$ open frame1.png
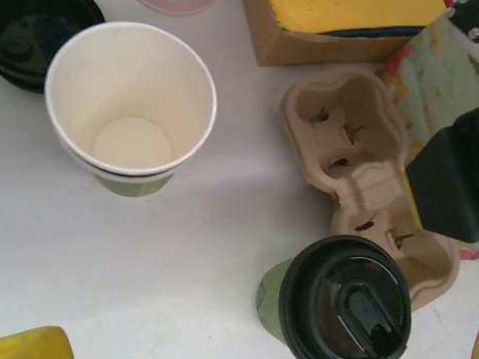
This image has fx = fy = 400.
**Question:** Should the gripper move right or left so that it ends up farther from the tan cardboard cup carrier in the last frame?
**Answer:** left

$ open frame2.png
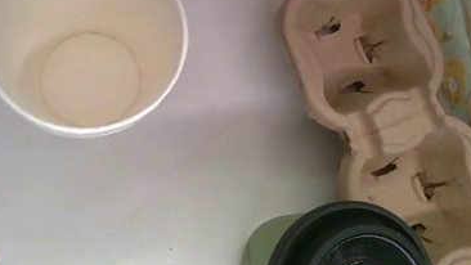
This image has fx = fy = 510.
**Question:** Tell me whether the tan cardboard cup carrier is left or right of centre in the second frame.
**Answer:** right

